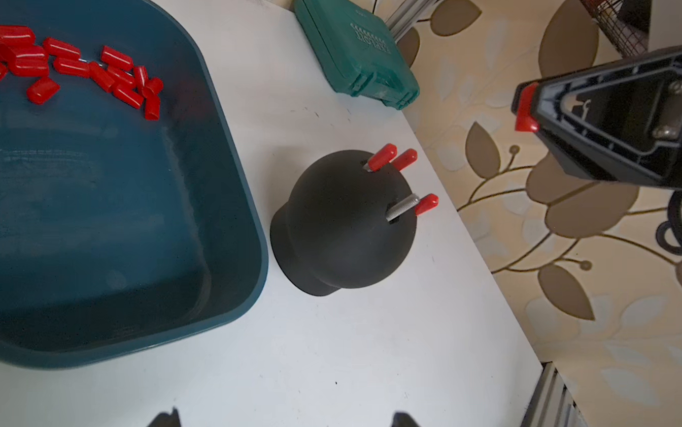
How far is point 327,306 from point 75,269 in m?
0.219

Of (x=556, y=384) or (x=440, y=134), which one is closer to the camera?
(x=556, y=384)

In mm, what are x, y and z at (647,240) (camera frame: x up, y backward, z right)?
(-45, -639, 486)

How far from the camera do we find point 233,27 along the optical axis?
45.3cm

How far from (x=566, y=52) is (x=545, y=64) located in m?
0.031

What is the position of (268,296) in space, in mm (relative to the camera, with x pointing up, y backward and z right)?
(-69, -289, -66)

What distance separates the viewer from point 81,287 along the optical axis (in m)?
0.185

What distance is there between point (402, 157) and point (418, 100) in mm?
569

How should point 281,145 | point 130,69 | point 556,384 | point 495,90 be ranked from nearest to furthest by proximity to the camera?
point 130,69
point 281,145
point 556,384
point 495,90

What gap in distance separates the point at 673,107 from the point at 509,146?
529mm

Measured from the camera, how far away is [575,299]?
2.274 ft

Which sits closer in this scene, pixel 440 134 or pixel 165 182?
pixel 165 182

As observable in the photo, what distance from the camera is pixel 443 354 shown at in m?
0.448

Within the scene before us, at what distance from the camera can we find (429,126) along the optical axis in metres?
0.820

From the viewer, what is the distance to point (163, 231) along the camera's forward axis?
0.242 metres

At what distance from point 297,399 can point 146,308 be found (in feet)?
0.448

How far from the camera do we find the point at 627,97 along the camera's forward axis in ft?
0.778

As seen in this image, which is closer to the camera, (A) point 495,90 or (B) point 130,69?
(B) point 130,69

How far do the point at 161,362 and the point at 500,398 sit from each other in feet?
1.542

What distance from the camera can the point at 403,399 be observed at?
354 millimetres

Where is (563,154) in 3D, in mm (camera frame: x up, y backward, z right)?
(35, -258, 145)

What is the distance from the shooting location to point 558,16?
687mm

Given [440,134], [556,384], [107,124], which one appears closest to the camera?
[107,124]
